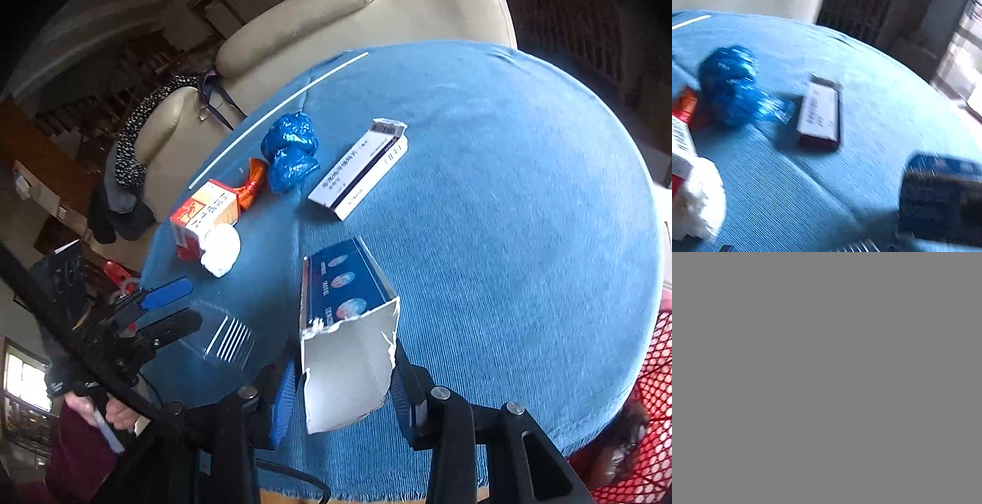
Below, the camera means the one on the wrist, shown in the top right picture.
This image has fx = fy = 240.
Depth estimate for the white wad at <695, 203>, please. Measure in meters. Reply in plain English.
The white wad at <695, 203> sits 0.121 m from the camera.
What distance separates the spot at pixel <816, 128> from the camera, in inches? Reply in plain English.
Relative to the camera, the spot at pixel <816, 128> sits at a depth of 9.5 in.
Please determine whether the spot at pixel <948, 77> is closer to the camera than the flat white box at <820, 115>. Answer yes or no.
no
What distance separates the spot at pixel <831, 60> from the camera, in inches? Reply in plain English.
Measured from the camera, the spot at pixel <831, 60> is 17.4 in away.
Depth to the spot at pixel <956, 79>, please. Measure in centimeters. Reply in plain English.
From the viewpoint of this photo, the spot at pixel <956, 79> is 166.6 cm away.
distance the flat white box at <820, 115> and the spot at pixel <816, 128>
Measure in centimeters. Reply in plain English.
The distance separating the flat white box at <820, 115> and the spot at pixel <816, 128> is roughly 2.1 cm.
